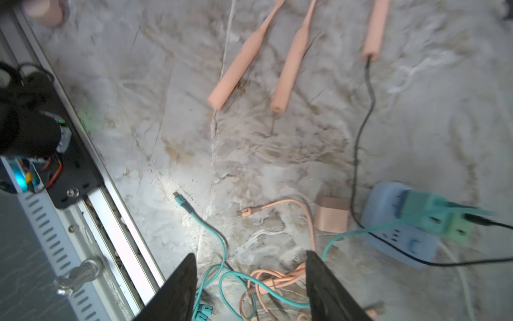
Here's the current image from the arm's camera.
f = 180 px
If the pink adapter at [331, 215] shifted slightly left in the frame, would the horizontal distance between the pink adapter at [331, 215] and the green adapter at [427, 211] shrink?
no
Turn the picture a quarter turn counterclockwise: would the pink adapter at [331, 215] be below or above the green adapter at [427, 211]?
below
